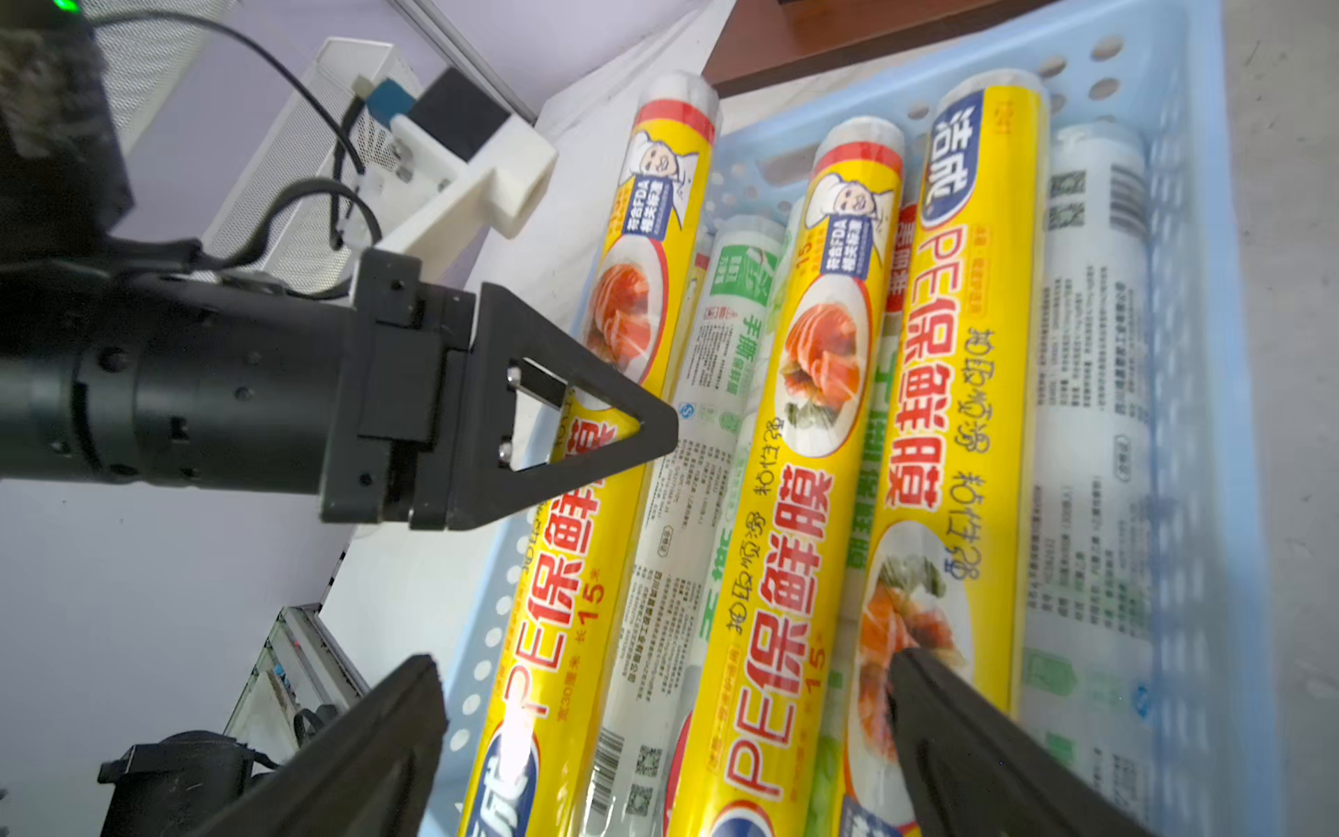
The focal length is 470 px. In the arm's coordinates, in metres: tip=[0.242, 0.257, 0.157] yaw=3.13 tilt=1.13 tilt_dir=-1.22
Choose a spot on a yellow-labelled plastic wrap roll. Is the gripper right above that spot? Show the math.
Yellow-labelled plastic wrap roll: pixel (746, 774)
Spot straight below the gripper: (795, 692)
Error right in the image: about -0.017 m
Error up in the image: about -0.019 m
Image right, in the arm's axes = (cos(yaw), sin(yaw)) = (cos(3.13), sin(3.13)) = (-1.000, 0.012)
Image up, in the arm's axes = (-sin(yaw), cos(yaw)) = (-0.012, -1.000)
Move = error right * image right + error up * image up = -0.017 * (-1.000, 0.012) + (-0.019) * (-0.012, -1.000) = (0.017, 0.019) m
Goal = tip + move = (0.242, 0.257) + (0.017, 0.019) = (0.259, 0.276) m
Distance to move = sqrt(0.017^2 + 0.019^2) = 0.025 m
Lined up (within 0.02 m)? 0.025 >= 0.02, so no
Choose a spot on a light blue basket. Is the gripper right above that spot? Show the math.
Light blue basket: pixel (1211, 565)
Spot straight below the gripper: (795, 692)
Error right in the image: about 0.097 m
Error up in the image: about 0.020 m
Image right, in the arm's axes = (cos(yaw), sin(yaw)) = (cos(3.13), sin(3.13)) = (-1.000, 0.012)
Image up, in the arm's axes = (-sin(yaw), cos(yaw)) = (-0.012, -1.000)
Move = error right * image right + error up * image up = 0.097 * (-1.000, 0.012) + 0.020 * (-0.012, -1.000) = (-0.097, -0.019) m
Goal = tip + move = (0.242, 0.257) + (-0.097, -0.019) = (0.145, 0.238) m
Distance to move = sqrt((-0.097)^2 + (-0.019)^2) = 0.099 m
Lined up (within 0.02 m)? 0.099 >= 0.02, so no
